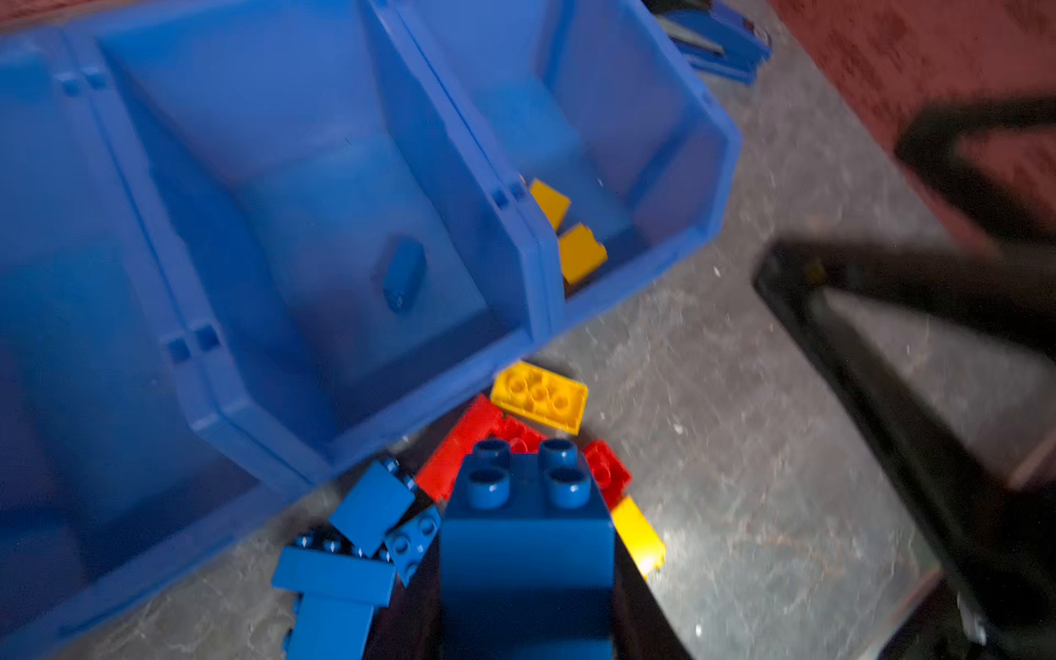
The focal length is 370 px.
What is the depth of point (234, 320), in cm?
17.1
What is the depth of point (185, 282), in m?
0.157
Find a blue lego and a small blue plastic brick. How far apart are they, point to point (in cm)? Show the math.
Blue lego: at (529, 537), depth ≈ 6.7 cm
Small blue plastic brick: at (405, 271), depth ≈ 25.2 cm
Gap in the image plane ≈ 10.8 cm
Depth gap = 25.2 − 6.7 = 18.5 cm
Straight-line distance = √(gap in the image plane² + depth gap²) = √(10.8² + 18.5²) = 21.4 cm
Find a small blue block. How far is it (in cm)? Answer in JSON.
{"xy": [331, 628], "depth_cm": 19.9}
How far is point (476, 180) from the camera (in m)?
0.191
